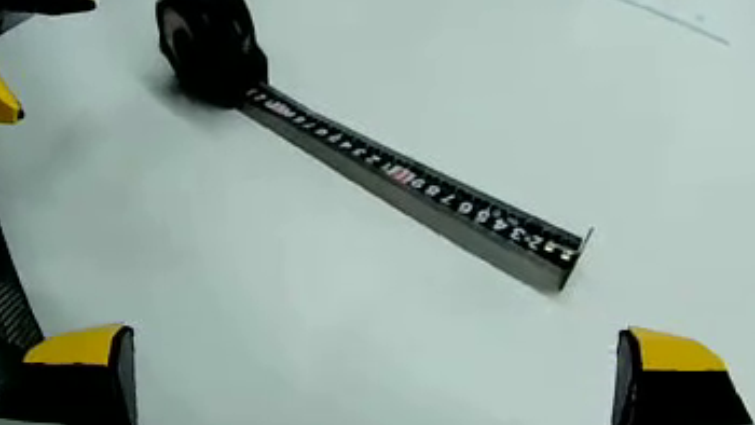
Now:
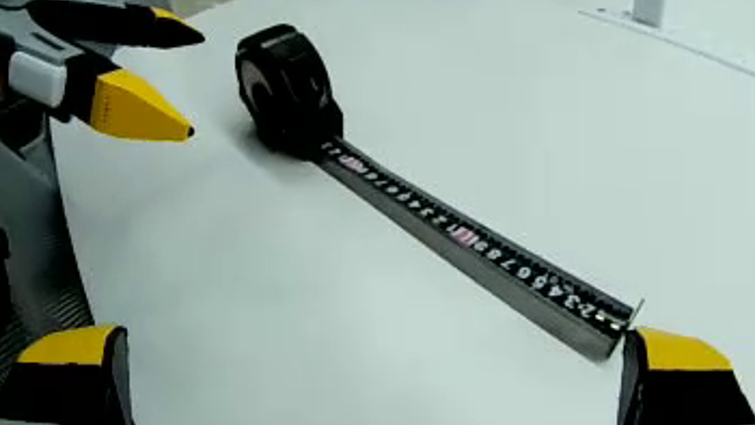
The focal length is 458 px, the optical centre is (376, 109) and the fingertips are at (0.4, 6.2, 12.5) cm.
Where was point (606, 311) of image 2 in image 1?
[555, 241]
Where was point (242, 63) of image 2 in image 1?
[163, 10]
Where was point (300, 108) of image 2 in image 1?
[223, 54]
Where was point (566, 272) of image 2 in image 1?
[508, 205]
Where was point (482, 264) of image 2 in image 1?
[420, 201]
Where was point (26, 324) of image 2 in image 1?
out of view
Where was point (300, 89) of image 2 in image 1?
[223, 33]
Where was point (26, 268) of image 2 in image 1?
out of view
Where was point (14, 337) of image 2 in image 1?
out of view
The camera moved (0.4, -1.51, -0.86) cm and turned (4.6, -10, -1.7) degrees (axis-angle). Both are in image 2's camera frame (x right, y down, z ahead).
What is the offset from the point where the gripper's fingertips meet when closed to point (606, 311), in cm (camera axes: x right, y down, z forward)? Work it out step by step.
In image 1: (555, 241)
Lens distortion: too large to triangulate
Estimated depth ≈ 18.3 cm
Right of the camera ≈ 11.0 cm
Down from the camera ≈ 9.6 cm
From the fingertips = (right, down, depth) − fingertips = (11.0, 9.6, 18.3) − (0.4, 6.2, 12.5) = (10.6, 3.4, 5.8) cm
Between the fingers? no
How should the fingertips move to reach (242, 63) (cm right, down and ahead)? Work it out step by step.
In image 1: (163, 10)
Lens distortion: too large to triangulate
Estimated depth ≈ 33.2 cm
Right of the camera ≈ -10.1 cm
Down from the camera ≈ -3.5 cm
From the fingertips = (right, down, depth) − fingertips = (-10.1, -3.5, 33.2) − (0.4, 6.2, 12.5) = (-10.5, -9.7, 20.7) cm
Between the fingers? no
